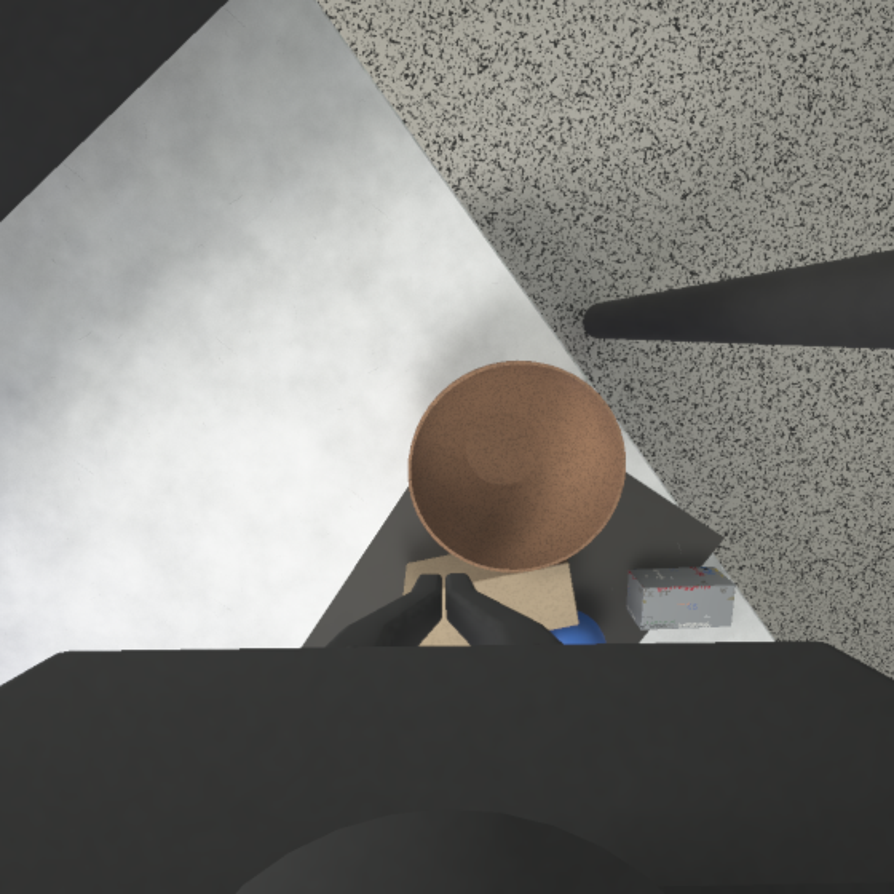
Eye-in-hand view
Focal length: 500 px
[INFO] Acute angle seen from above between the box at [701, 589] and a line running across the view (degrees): 1°
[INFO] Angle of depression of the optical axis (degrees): 77°
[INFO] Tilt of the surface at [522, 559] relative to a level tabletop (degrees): 84°
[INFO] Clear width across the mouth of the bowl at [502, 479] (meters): 0.16 metres
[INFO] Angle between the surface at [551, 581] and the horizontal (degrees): 0°
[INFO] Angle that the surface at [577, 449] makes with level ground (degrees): 46°
